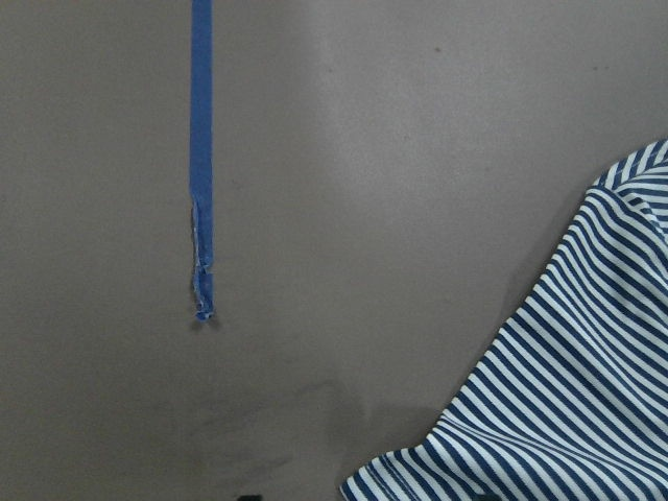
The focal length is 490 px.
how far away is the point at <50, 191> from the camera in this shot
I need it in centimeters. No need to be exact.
21 centimeters
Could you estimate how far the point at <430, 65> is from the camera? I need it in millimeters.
254 millimeters
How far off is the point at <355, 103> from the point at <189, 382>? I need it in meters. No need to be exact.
0.15 meters
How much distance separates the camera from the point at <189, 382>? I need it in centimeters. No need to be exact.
19 centimeters
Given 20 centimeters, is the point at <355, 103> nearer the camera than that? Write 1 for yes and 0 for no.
0
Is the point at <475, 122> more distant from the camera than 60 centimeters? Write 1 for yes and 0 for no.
0
